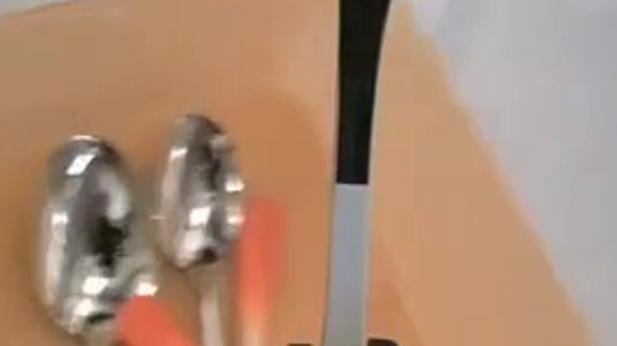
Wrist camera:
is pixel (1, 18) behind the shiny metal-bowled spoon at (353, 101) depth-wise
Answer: yes
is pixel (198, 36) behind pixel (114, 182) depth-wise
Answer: yes
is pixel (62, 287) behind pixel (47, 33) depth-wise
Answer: no
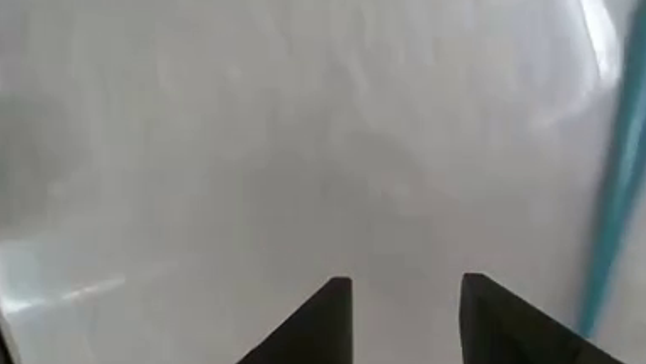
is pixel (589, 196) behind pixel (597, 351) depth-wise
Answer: yes
